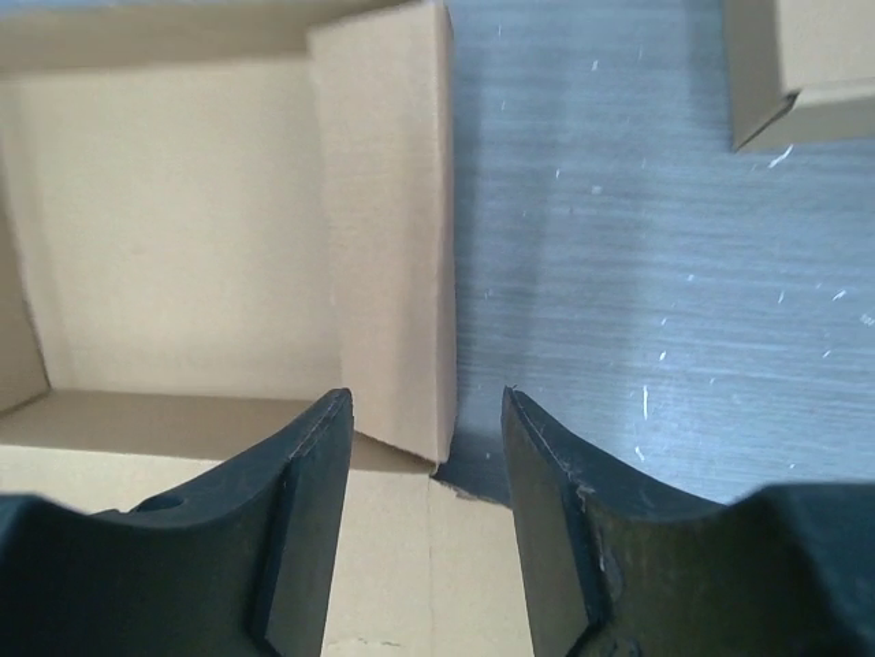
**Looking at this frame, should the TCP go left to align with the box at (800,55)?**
no

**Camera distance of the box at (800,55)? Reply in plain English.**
The estimated depth of the box at (800,55) from the camera is 20 cm.

